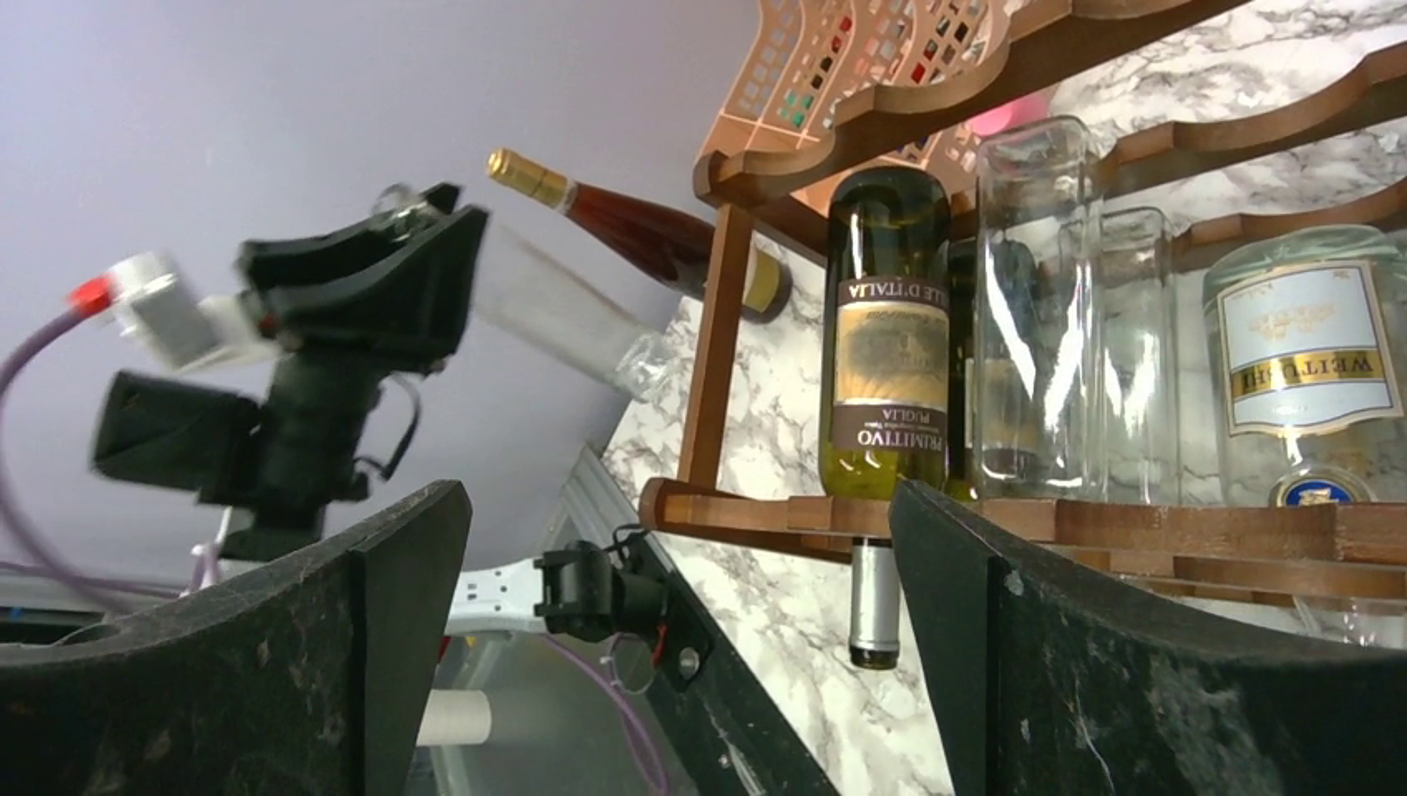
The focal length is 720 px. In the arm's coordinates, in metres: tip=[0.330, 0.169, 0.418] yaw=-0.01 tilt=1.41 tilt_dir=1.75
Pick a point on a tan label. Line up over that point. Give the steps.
Tan label: pixel (891, 307)
Spot straight below the gripper: (1248, 647)
Error right in the picture ≈ -0.077 m
Error up in the picture ≈ 0.177 m
Picture right, in the arm's axes = (cos(yaw), sin(yaw)) = (cos(-0.01), sin(-0.01)) = (1.000, -0.010)
Picture up, in the arm's axes = (-sin(yaw), cos(yaw)) = (0.010, 1.000)
Move = error right × picture right + error up × picture up = -0.077 × (1.000, -0.010) + 0.177 × (0.010, 1.000) = (-0.075, 0.178) m
Target = tip + move = (0.330, 0.169) + (-0.075, 0.178) = (0.255, 0.347) m
Length of the move = √((-0.075)² + 0.178²) = 0.193 m
Lined up already (within 0.02 m)? 0.193 ≥ 0.02, so no
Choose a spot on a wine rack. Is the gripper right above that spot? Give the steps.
Wine rack: pixel (1326, 551)
Spot straight below the gripper: (1248, 647)
Error right in the picture ≈ 0.080 m
Error up in the picture ≈ -0.003 m
Picture right, in the arm's axes = (cos(yaw), sin(yaw)) = (cos(-0.01), sin(-0.01)) = (1.000, -0.010)
Picture up, in the arm's axes = (-sin(yaw), cos(yaw)) = (0.010, 1.000)
Move = error right × picture right + error up × picture up = 0.080 × (1.000, -0.010) + (-0.003) × (0.010, 1.000) = (0.080, -0.004) m
Target = tip + move = (0.330, 0.169) + (0.080, -0.004) = (0.410, 0.165) m
Length of the move = √(0.080² + (-0.004)²) = 0.080 m
Lined up (within 0.02 m)? 0.080 ≥ 0.02, so no
